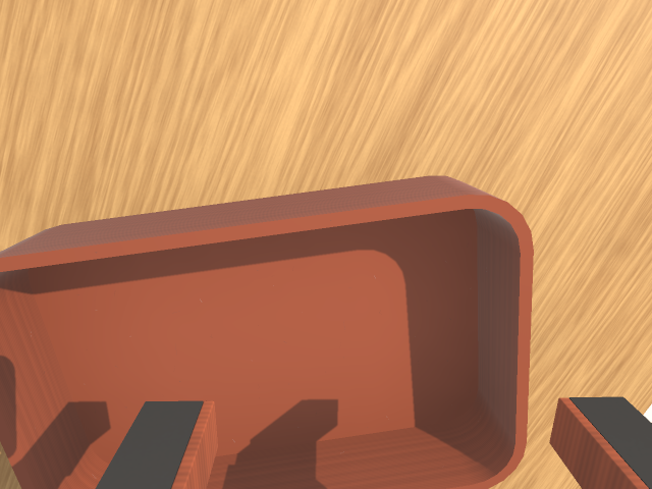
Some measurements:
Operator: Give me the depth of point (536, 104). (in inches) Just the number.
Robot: 5.3
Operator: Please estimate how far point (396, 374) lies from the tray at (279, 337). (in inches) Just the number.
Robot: 1.8
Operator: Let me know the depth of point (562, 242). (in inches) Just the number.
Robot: 5.9
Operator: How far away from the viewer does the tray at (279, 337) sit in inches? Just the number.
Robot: 5.9
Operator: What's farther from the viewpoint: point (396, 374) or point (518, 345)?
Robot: point (396, 374)
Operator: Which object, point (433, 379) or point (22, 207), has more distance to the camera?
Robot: point (433, 379)
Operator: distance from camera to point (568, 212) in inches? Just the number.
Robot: 5.7
